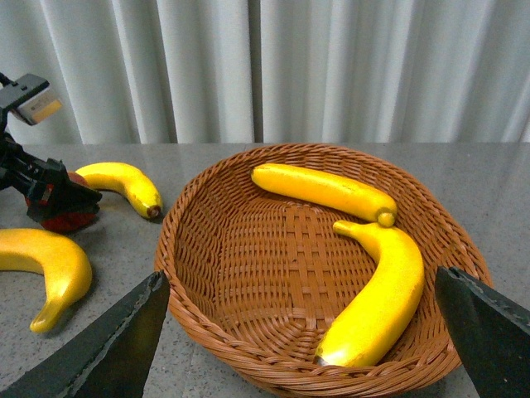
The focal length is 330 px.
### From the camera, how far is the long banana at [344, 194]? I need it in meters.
The camera is 0.374 m from the long banana at [344, 194].

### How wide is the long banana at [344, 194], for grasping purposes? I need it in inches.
I'd put it at 1.5 in.

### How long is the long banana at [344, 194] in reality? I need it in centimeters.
17.5 cm end to end.

